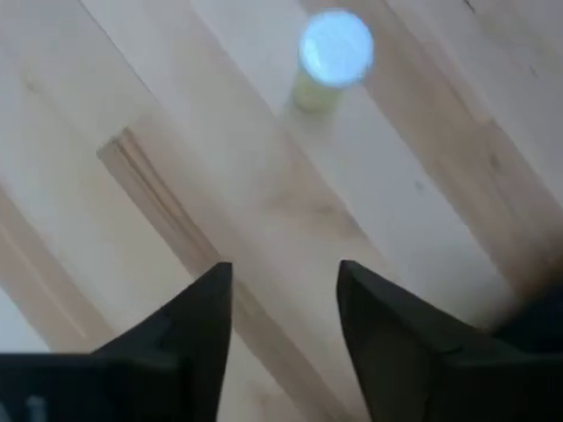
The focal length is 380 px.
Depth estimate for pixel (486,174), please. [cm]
20.1 centimeters
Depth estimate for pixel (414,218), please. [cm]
20.1 centimeters
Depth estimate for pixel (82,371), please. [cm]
3.4 centimeters
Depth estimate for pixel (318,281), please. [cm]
20.3 centimeters
